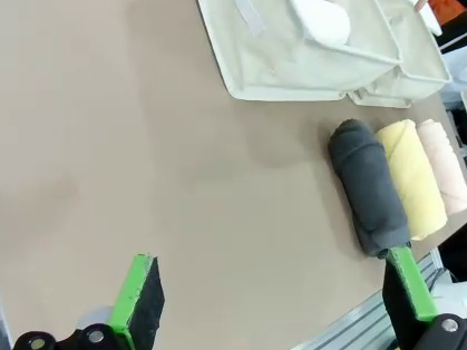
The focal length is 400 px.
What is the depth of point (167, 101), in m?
0.433
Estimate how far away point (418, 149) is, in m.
0.700
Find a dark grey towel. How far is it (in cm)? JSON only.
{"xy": [358, 155], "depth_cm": 57.2}
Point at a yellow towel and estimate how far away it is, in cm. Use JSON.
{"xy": [409, 166], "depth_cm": 69.2}
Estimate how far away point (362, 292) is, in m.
0.553
